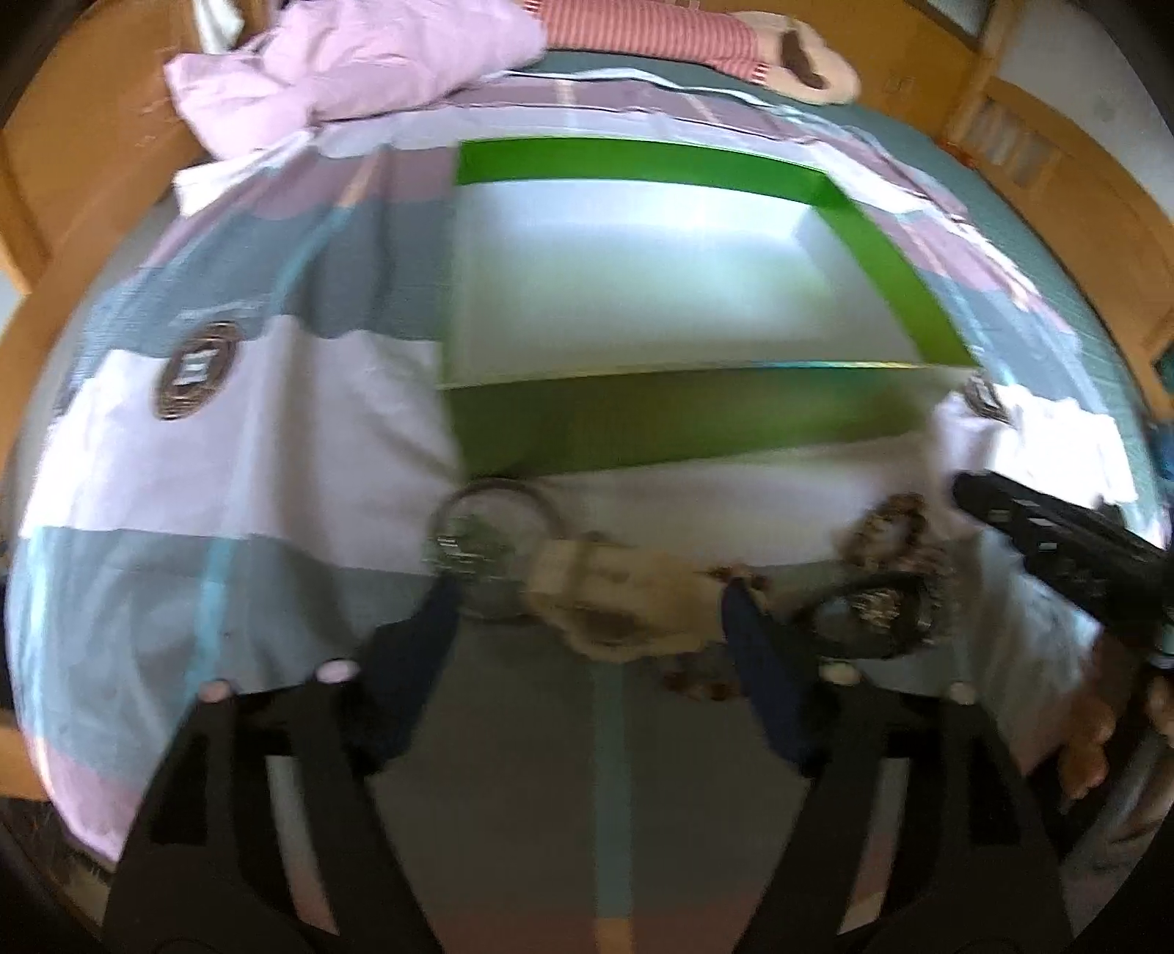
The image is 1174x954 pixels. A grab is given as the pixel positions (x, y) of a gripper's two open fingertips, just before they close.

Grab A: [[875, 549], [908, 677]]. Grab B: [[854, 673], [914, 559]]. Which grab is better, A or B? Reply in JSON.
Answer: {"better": "A", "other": "slips"}

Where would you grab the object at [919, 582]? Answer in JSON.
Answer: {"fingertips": [[873, 538], [913, 685]]}

